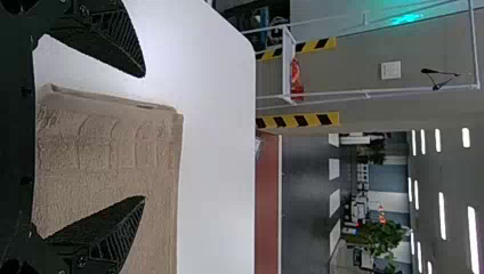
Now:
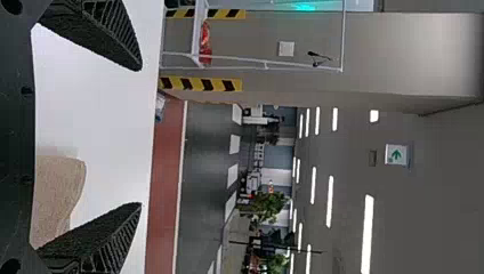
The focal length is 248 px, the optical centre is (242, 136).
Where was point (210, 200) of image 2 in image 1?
[313, 231]
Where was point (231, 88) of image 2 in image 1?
[327, 122]
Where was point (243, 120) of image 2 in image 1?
[341, 141]
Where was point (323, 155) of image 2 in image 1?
[453, 178]
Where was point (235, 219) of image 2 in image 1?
[342, 252]
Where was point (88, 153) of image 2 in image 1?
out of view
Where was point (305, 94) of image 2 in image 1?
[422, 119]
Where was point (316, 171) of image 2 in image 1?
[444, 198]
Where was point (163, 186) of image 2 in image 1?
[264, 223]
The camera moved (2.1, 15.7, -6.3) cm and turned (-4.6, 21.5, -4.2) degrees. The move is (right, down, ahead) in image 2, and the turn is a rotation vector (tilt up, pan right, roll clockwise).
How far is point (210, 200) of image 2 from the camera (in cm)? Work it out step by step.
In image 1: (313, 231)
Lens distortion: small
Corrected for the turn = (313, 231) rotated by (4.6, -21.5, 4.2) degrees = (211, 208)
Shift in y = 208 - 200 = 8 px, too small to triangulate
Depth by eye ≈ 481.9 cm
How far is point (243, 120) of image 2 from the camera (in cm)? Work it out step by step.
In image 1: (341, 141)
Lens distortion: small
Corrected for the turn = (341, 141) rotated by (4.6, -21.5, 4.2) degrees = (243, 125)
Shift in y = 125 - 120 = 5 px, too small to triangulate
Depth by eye ≈ 899.2 cm
